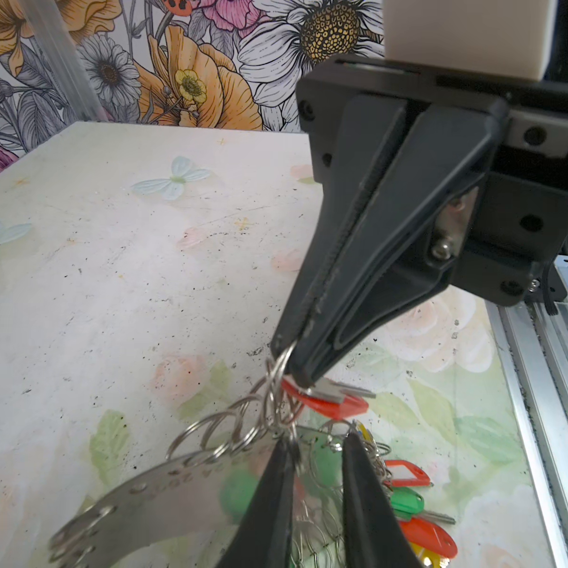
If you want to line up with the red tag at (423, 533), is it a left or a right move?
That's right.
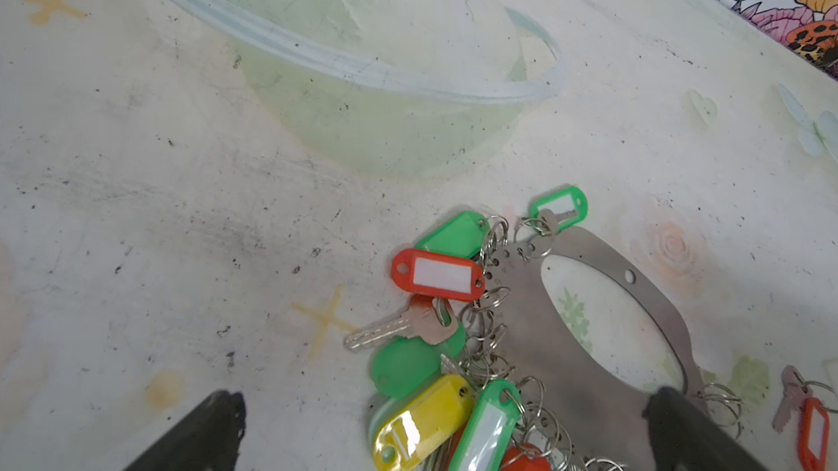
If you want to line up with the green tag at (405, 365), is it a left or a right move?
That's left.
